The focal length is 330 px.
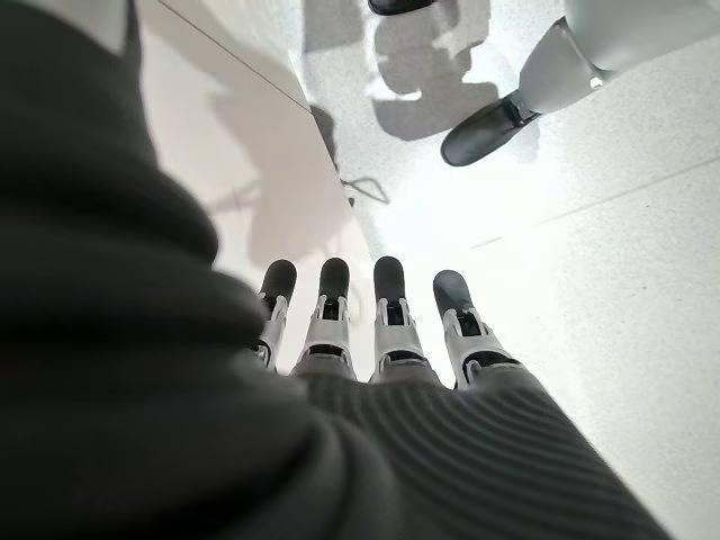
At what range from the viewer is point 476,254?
1.825 ft

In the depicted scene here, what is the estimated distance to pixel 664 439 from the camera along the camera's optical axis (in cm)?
56.5

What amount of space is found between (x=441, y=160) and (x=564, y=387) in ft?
1.46

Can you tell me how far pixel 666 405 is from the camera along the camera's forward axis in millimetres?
552

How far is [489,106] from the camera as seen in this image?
1.555ft

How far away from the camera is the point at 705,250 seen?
1.603ft

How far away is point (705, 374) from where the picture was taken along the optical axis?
0.53 m

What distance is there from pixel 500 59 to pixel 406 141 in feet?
0.55

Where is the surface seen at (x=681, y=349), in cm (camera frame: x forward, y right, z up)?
(52.8, 56.5, -12.4)

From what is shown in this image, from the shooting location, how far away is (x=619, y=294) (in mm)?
530

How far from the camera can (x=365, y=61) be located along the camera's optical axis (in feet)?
1.70

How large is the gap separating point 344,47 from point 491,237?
379 mm

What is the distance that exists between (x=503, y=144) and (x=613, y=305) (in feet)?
1.04

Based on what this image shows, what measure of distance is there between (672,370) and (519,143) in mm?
453

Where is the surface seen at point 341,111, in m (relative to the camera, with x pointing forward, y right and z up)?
(0.541, 0.017, 0.260)

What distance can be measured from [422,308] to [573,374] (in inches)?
10.92

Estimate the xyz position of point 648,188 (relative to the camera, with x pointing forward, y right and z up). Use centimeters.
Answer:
(48.7, 46.8, 12.5)

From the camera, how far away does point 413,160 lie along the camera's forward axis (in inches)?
21.21
